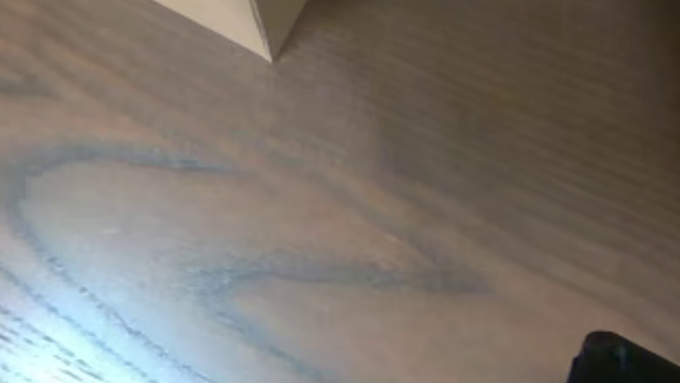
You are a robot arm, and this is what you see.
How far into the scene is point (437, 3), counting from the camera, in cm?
29
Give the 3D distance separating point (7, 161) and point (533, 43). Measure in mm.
223
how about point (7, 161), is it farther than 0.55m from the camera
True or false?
False
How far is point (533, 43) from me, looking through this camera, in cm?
29
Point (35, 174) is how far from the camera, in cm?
28
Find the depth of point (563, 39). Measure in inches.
11
